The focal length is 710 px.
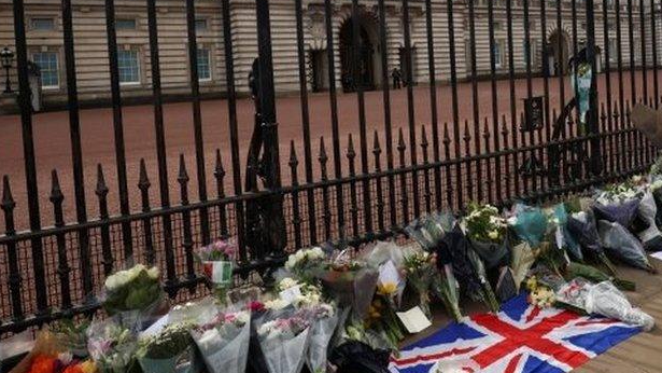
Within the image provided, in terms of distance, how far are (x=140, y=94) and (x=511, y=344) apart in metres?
29.6

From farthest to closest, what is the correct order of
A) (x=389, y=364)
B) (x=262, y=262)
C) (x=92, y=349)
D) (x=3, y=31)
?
(x=3, y=31), (x=262, y=262), (x=389, y=364), (x=92, y=349)

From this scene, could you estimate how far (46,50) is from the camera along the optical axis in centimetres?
3102

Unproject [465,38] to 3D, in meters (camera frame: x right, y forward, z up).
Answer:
(5.97, 31.03, 6.58)

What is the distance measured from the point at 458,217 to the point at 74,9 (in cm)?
2746

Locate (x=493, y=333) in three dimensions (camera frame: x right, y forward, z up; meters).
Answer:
(0.98, 4.20, -0.88)

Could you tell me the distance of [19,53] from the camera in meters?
3.68

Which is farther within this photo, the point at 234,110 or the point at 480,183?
the point at 480,183

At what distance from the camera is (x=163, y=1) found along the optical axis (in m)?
32.3

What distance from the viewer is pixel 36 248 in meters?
3.87

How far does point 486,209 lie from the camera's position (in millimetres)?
4842

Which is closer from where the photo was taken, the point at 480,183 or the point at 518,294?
the point at 518,294

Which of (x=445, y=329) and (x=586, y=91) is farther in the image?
(x=586, y=91)

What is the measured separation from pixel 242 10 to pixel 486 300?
2967 cm

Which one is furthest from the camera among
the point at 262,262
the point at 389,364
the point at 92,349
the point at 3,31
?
the point at 3,31

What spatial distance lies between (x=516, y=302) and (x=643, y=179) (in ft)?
9.24

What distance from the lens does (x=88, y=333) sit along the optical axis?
133 inches

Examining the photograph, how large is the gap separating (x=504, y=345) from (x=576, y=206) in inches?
72.0

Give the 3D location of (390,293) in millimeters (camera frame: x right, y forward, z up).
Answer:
(346, 4124, -623)

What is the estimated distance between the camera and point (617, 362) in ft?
12.1

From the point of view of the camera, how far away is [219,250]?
13.0 feet

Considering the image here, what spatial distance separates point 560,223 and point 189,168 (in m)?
6.79

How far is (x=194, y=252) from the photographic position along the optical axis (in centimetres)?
409
